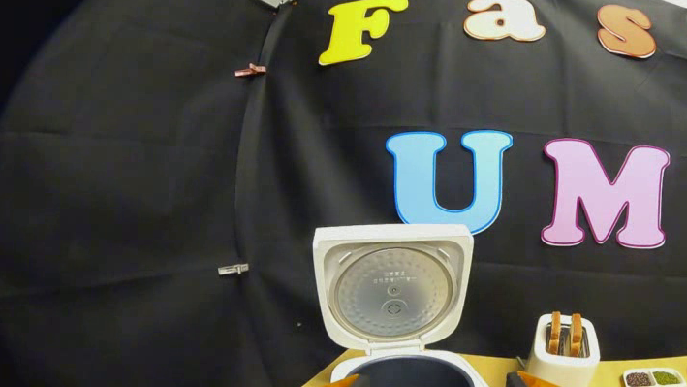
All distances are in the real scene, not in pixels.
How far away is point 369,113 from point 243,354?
95.7cm

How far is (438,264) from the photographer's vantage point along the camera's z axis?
443 millimetres

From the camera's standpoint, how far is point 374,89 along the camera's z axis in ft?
2.875

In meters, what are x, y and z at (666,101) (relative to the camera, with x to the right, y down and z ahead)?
(0.811, -0.350, 0.457)

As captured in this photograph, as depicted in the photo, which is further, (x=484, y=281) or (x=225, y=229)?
(x=225, y=229)

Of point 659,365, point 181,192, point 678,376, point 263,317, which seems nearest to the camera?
point 678,376

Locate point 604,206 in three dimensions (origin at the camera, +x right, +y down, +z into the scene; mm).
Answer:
(622, 11, 557)

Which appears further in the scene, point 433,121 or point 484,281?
point 433,121

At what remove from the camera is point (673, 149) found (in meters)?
0.450

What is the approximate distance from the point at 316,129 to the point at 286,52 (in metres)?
0.403

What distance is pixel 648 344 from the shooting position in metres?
0.435

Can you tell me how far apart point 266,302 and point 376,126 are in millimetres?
712

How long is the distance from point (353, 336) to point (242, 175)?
2.377 feet

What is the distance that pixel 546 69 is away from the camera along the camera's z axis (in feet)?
2.127

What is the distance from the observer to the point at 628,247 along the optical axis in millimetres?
513

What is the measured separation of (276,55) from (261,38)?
0.458 ft

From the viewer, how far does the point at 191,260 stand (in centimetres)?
82.7

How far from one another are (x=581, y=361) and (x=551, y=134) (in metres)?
0.608

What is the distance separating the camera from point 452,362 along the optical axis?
416 millimetres

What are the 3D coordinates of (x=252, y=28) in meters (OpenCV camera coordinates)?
(-0.407, -0.726, 1.021)

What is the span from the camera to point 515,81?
69.0cm

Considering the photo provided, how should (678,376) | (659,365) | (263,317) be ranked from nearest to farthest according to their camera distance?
(678,376)
(659,365)
(263,317)

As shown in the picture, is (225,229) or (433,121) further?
(225,229)
